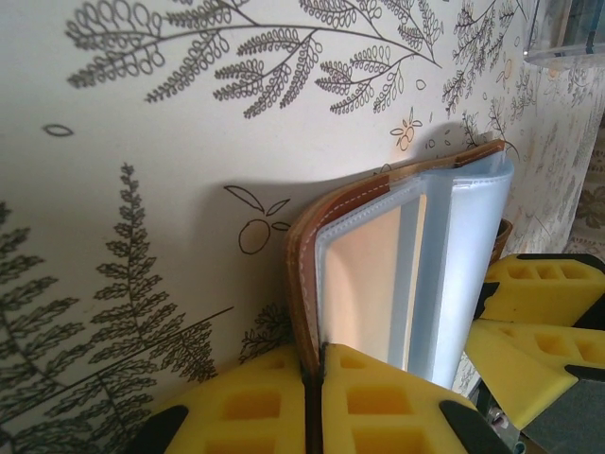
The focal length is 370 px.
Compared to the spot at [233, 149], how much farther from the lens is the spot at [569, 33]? Around 10.2 cm.
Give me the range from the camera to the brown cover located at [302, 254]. Around 7.3 cm.
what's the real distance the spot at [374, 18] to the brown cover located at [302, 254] Around 6.3 cm.
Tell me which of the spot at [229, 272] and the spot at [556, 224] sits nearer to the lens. The spot at [229, 272].
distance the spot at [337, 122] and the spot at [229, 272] Around 4.5 cm.
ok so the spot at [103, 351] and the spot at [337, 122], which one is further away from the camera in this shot The spot at [337, 122].
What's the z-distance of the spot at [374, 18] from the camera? Around 9.1 cm.
